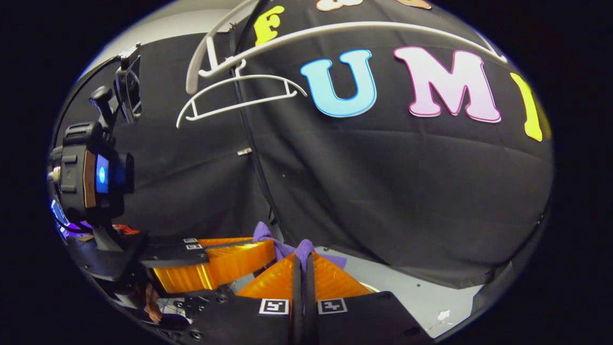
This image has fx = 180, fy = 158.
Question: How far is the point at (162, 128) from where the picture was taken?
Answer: 594 mm.

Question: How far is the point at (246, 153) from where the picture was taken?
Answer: 875 mm.

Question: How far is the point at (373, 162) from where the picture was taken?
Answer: 686 mm.

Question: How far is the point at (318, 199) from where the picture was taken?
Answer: 1004 mm.

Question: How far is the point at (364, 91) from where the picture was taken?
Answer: 551 mm.

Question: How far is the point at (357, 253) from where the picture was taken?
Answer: 1092 mm.

